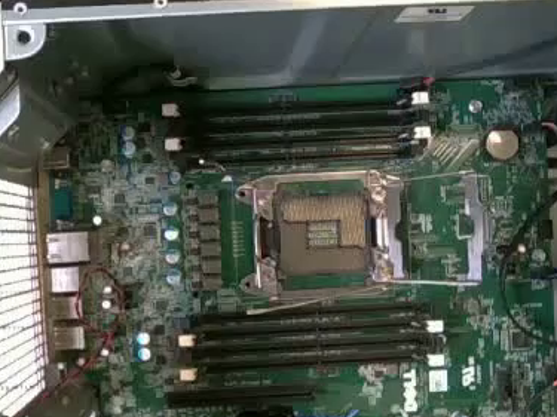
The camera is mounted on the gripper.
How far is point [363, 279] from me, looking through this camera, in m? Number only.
0.363
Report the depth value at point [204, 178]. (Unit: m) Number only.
0.358
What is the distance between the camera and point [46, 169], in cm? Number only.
33.1
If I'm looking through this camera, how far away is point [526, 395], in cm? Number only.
37.1
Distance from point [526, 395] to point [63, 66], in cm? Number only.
33.0
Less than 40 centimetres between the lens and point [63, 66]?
yes
